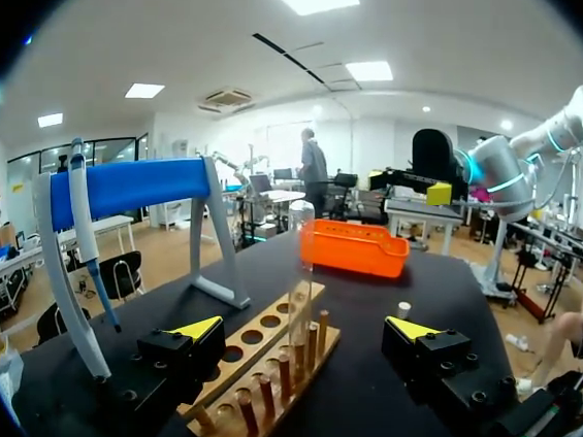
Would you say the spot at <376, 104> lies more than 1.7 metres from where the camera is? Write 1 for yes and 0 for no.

1

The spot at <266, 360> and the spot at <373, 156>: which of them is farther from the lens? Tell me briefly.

The spot at <373, 156>, by depth.

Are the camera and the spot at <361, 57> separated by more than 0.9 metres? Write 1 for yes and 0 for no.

1

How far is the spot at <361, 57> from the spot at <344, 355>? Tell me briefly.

I get 3.17 metres.

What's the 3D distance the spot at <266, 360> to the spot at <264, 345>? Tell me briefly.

About 0.08 metres apart.

